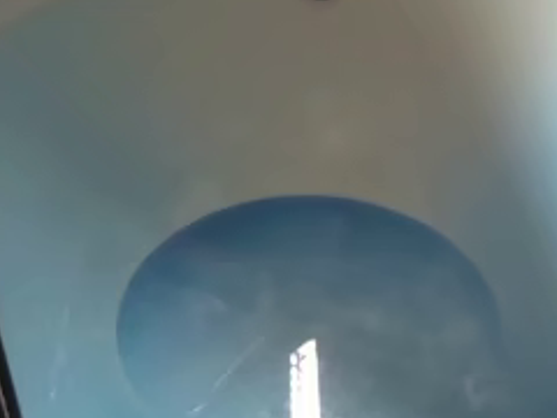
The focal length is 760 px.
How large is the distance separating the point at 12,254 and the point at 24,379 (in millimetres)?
17

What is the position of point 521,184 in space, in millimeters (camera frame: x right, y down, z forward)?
(22, -2, 69)

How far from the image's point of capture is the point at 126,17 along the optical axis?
0.063 meters

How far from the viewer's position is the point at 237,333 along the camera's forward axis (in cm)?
8.0

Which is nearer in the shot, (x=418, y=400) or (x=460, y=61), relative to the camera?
(x=460, y=61)

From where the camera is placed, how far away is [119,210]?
0.072 m

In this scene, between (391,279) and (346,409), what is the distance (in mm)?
18

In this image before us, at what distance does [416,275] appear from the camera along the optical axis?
2.94 inches

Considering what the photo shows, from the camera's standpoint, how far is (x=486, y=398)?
83 millimetres

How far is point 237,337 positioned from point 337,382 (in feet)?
0.040

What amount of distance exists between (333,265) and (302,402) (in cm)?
1.9

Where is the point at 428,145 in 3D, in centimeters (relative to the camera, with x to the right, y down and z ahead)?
(1.3, -0.6, 6.7)

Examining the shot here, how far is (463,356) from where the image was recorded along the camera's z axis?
8.0 centimetres

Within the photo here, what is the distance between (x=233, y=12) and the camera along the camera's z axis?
2.43 inches

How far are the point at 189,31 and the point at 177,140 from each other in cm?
1.0

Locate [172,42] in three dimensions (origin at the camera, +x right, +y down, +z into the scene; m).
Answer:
(-0.009, -0.014, 0.063)

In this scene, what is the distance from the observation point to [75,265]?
0.250ft

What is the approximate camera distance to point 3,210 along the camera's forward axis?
0.073m
